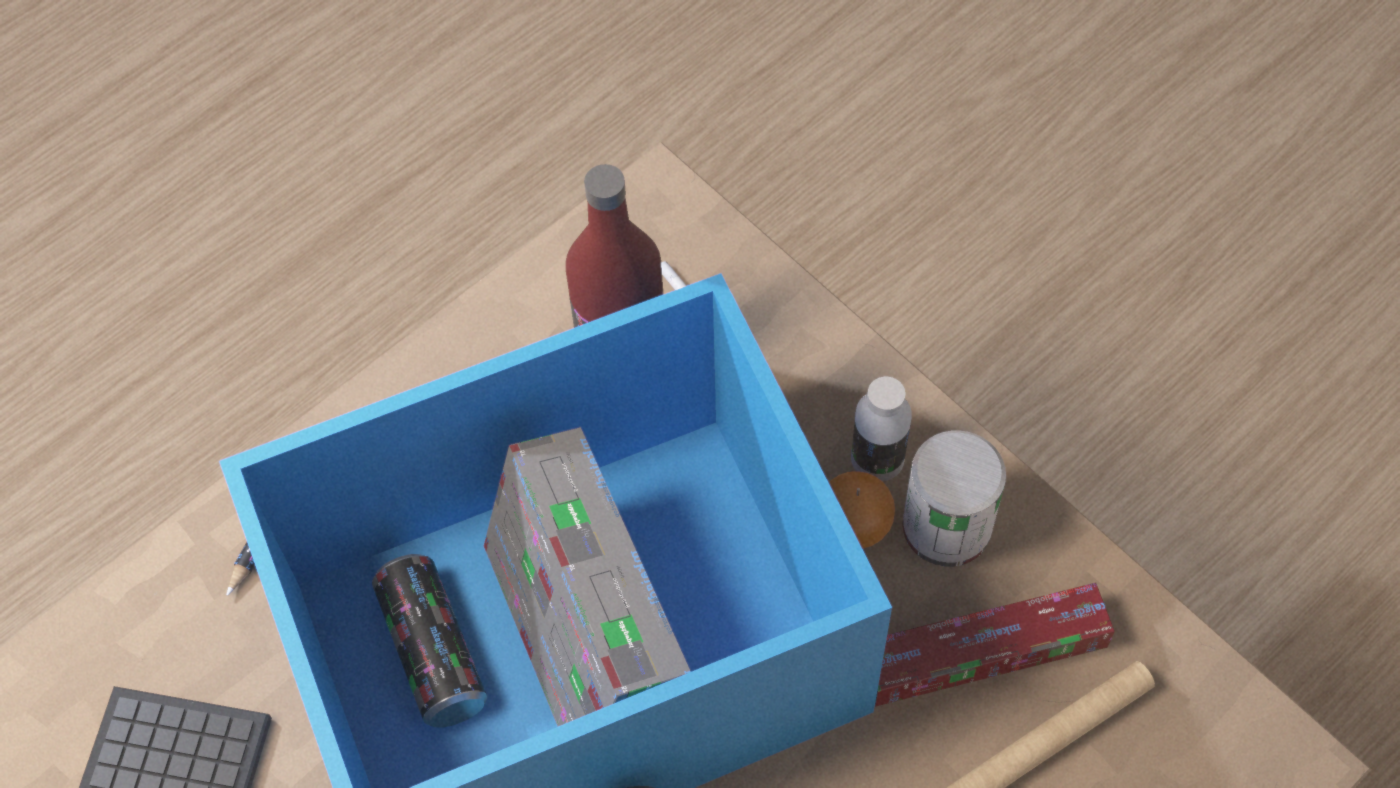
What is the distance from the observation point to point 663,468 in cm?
168.0

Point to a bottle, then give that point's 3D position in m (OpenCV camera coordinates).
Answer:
[881, 429], at (0.146, 0.029, 1.597)

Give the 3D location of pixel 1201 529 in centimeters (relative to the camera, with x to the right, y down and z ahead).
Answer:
(67.4, 18.2, 266.2)

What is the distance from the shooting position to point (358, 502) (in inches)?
61.42

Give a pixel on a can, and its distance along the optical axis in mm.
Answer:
[429,641], 1553 mm

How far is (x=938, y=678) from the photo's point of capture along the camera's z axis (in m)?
1.558

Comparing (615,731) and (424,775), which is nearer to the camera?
(615,731)

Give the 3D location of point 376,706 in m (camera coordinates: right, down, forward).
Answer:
(-0.259, 0.250, 1.584)

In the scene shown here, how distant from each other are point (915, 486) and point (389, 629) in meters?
0.433

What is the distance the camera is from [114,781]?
1.548 metres

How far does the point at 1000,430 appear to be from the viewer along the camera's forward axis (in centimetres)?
273.9

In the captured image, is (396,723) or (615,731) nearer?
(615,731)

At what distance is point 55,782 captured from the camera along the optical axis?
5.127 feet

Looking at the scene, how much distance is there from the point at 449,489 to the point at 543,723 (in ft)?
0.665

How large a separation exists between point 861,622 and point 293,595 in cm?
43.8

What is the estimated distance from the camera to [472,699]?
154.1 centimetres

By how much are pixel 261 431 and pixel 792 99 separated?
3.077 feet

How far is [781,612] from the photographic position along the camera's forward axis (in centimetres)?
161.6

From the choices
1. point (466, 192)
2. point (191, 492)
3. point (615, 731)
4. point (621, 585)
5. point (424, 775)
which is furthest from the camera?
point (466, 192)
